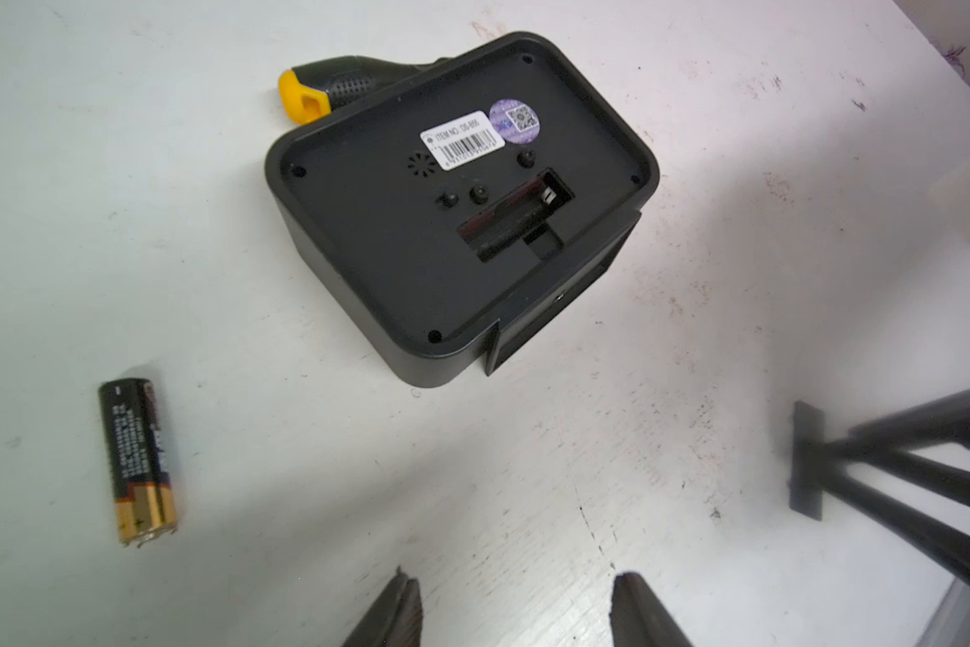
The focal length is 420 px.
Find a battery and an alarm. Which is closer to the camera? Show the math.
Battery: at (139, 458), depth ≈ 13.4 cm
Alarm: at (460, 205), depth ≈ 16.6 cm
Compare the depths: 13.4 < 16.6
Closer: battery
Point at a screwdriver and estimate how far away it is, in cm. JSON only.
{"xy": [324, 88], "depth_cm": 18.1}
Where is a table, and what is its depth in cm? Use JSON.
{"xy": [316, 493], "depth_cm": 15.5}
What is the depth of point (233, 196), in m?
0.180
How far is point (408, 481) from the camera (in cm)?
16.4
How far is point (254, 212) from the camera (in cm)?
18.1
